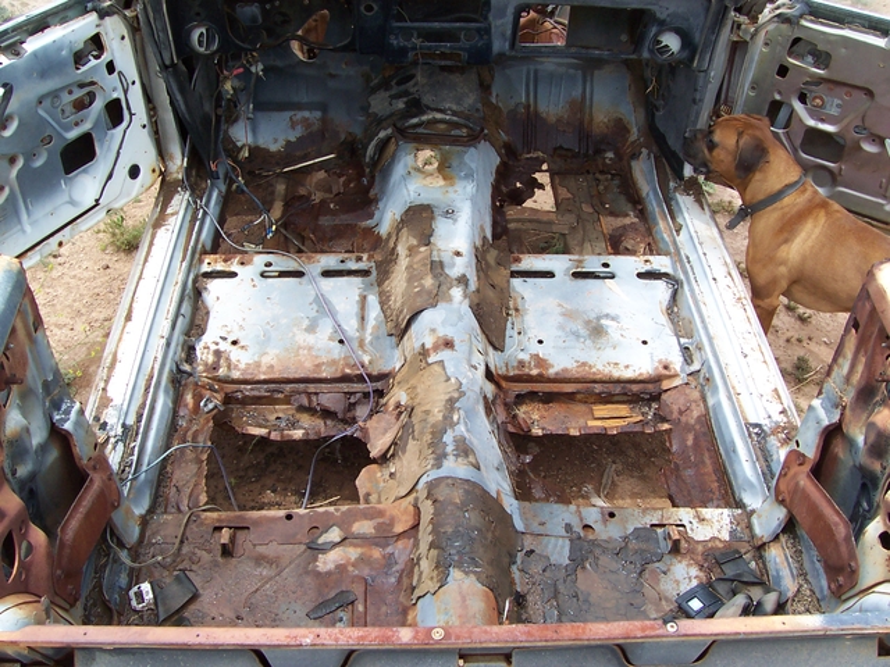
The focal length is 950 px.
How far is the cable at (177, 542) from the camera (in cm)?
177.6
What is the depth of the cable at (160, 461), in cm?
192.8
